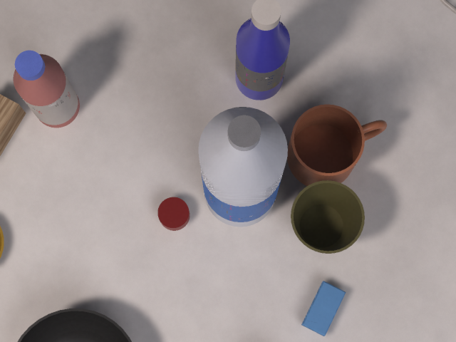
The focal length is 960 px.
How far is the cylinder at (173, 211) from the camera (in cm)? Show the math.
Physical size ≈ 3.9 cm
Edges: (173, 197), (173, 230)
Apparent size = 230 − 197 = 33 px
Distance from the camera = focal length × physical size ÷ apparent size = 960 × 3.9 ÷ 33 = 113.5 cm
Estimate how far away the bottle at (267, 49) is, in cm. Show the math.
Physical size ≈ 5.7 cm
Edges: (235, 49), (287, 50)
Apparent size = √((287 − 235)² + (50 − 49)²) = 52 px
Distance from the camera = focal length × physical size ÷ apparent size = 960 × 5.7 ÷ 52 = 105.2 cm
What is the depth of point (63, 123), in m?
1.174
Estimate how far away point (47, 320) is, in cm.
109.2
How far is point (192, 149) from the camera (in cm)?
118.0
